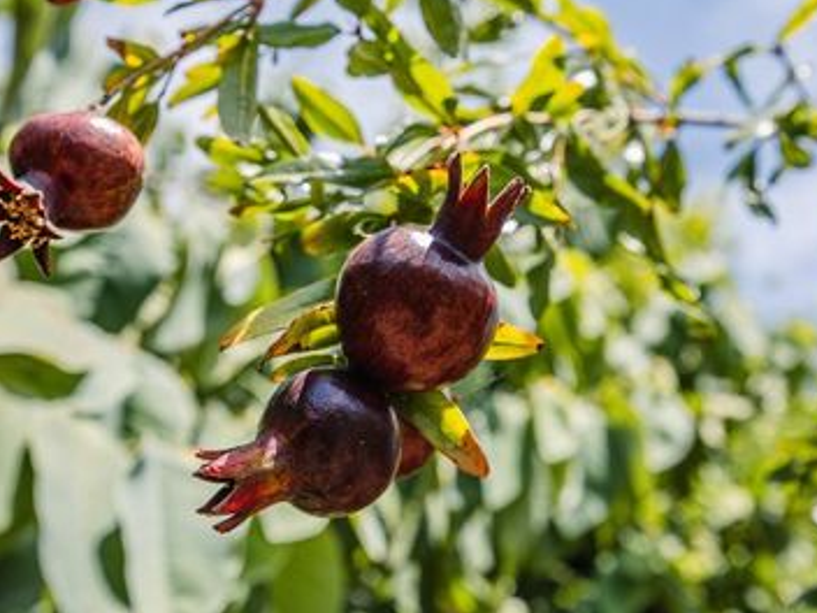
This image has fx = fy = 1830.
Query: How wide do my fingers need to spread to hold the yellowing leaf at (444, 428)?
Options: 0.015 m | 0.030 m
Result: 0.015 m
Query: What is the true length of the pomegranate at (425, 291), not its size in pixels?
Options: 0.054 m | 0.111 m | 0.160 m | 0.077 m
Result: 0.077 m
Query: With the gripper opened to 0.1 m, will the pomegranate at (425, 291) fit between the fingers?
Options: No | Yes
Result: Yes
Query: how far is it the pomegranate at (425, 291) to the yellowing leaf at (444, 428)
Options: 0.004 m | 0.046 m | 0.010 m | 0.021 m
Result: 0.046 m
